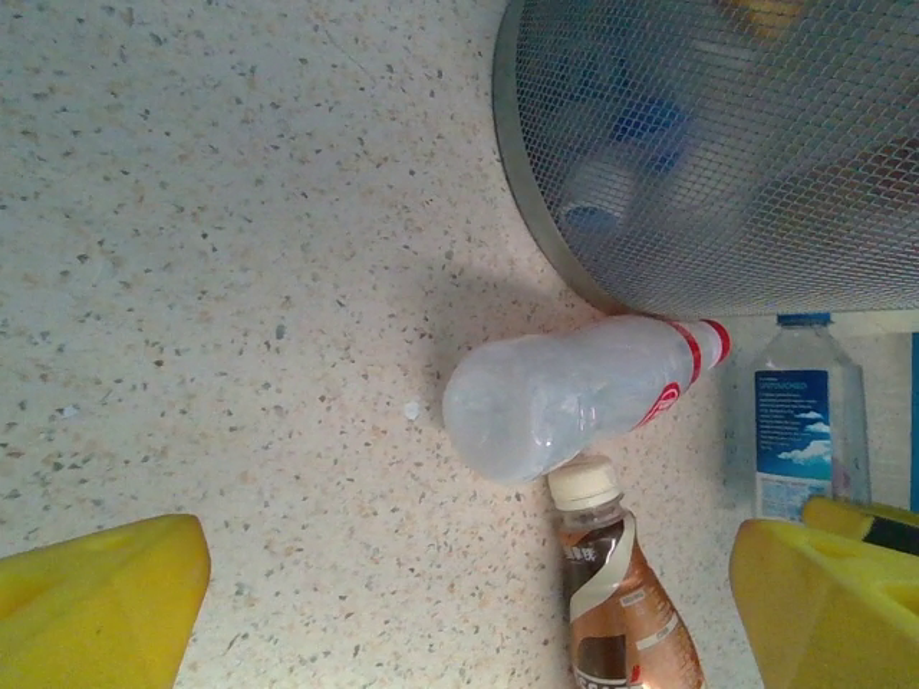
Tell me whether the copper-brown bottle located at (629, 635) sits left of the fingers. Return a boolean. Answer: false
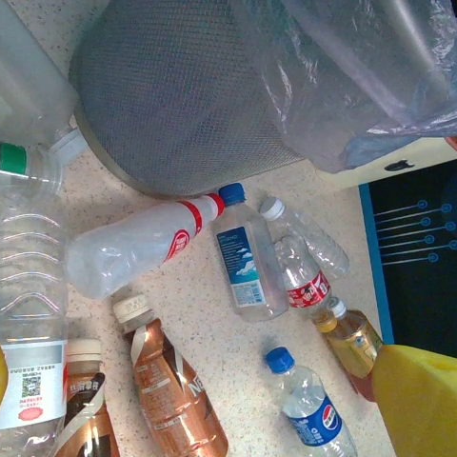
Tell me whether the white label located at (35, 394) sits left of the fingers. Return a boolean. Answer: true
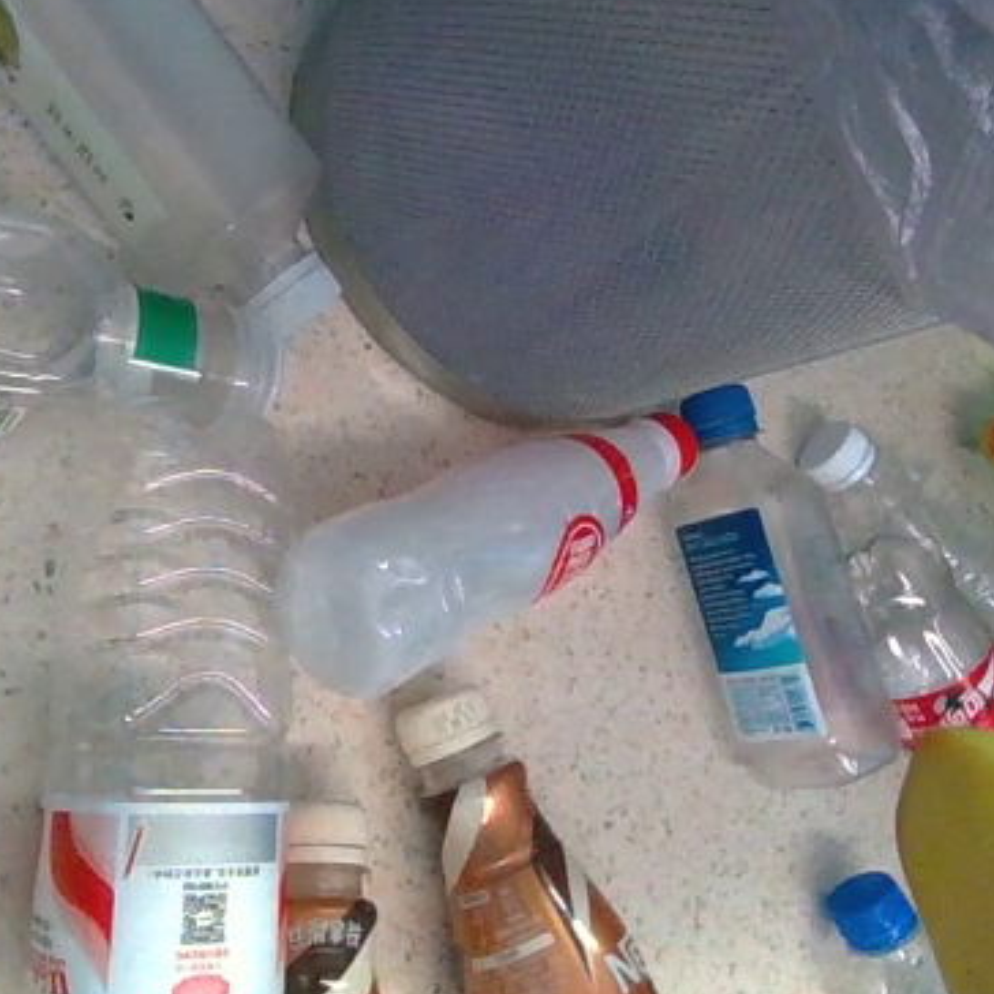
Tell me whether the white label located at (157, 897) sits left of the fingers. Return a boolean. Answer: true
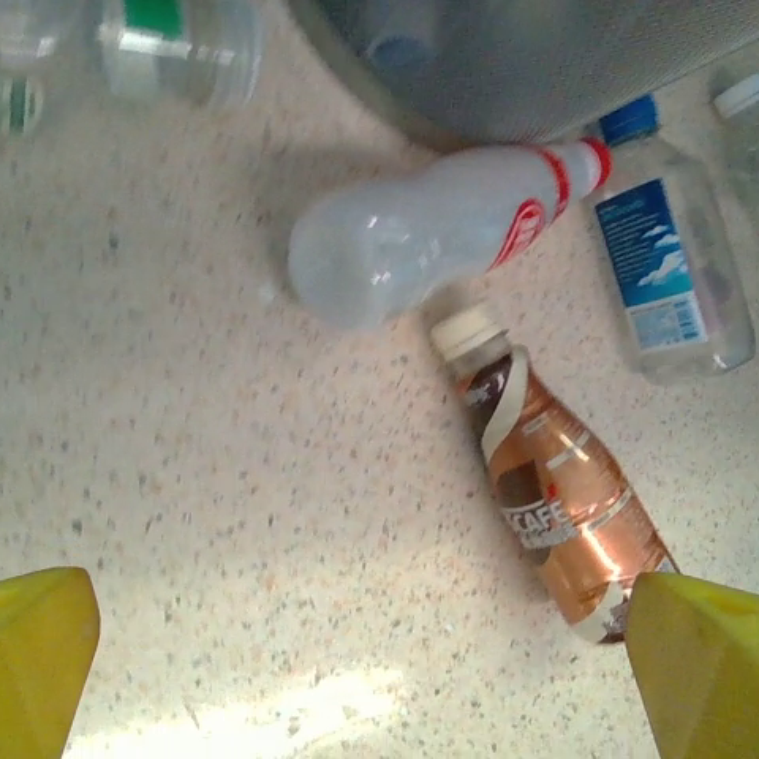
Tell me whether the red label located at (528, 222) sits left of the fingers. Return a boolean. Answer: false
